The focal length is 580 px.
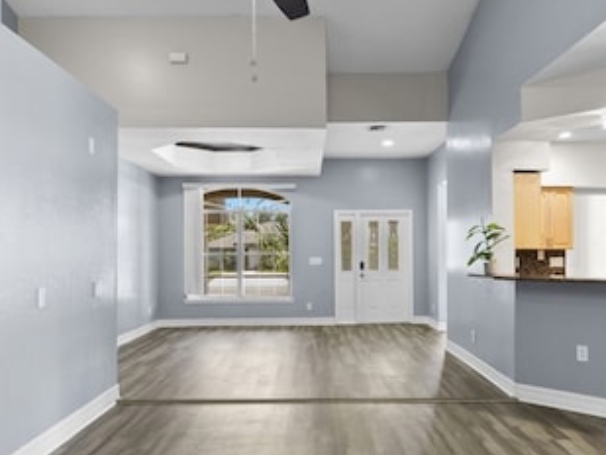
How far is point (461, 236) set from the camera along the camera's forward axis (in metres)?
6.62

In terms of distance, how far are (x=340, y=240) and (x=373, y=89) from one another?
3216 mm

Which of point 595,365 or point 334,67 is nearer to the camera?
point 595,365

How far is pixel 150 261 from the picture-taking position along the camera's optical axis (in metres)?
9.69

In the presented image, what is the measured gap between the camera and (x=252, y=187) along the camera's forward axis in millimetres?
10186

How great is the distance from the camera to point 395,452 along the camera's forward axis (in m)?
3.55

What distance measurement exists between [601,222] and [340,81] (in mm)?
3966

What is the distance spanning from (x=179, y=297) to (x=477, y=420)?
6849mm

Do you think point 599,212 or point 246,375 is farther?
point 599,212

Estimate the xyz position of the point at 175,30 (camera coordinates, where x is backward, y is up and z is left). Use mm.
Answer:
(-6299, 2098, 1364)

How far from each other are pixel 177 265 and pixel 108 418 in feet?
19.4

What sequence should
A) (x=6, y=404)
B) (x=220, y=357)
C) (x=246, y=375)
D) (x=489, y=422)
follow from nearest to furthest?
(x=6, y=404) → (x=489, y=422) → (x=246, y=375) → (x=220, y=357)

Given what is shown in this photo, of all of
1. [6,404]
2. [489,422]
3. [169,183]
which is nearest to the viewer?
[6,404]

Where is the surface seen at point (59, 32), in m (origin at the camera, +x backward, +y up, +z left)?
(-6.36, 2.09, 2.62)

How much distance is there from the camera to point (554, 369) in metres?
4.62

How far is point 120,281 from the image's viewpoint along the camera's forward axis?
8254mm

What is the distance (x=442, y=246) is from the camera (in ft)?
31.1

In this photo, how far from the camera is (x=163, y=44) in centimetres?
629

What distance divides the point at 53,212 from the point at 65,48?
10.8 feet

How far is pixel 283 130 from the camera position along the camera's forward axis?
250 inches

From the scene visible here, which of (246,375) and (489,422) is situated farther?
(246,375)

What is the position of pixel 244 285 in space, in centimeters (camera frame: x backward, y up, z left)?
(-1032, -104, 105)

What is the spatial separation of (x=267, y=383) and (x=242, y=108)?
2.87 m
